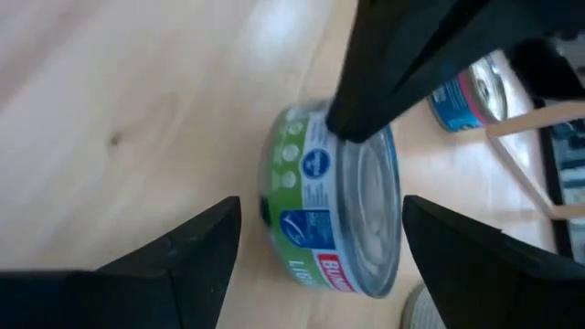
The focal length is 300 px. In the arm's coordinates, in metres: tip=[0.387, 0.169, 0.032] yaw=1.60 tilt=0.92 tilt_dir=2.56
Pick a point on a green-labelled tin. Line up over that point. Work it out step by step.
Green-labelled tin: pixel (330, 190)
Going straight down, the gripper lands at: (320, 213)
Offset right in the image ~ -0.012 m, after correcting for the viewing angle (in raw pixels, the point is right of the landing spot)
Offset up in the image ~ 0.003 m
Image right, in the arm's axes = (cos(yaw), sin(yaw)) = (cos(1.60), sin(1.60)) = (-0.029, 1.000)
Image up, in the arm's axes = (-sin(yaw), cos(yaw)) = (-1.000, -0.029)
Move = offset right * image right + offset up * image up = -0.012 * (-0.029, 1.000) + 0.003 * (-1.000, -0.029) = (-0.003, -0.012) m
Target = tip + move = (0.387, 0.169) + (-0.003, -0.012) = (0.384, 0.157) m
Distance to move = sqrt((-0.003)**2 + (-0.012)**2) = 0.012 m
Lined up already (within 0.02 m)? 0.012 < 0.02, so yes
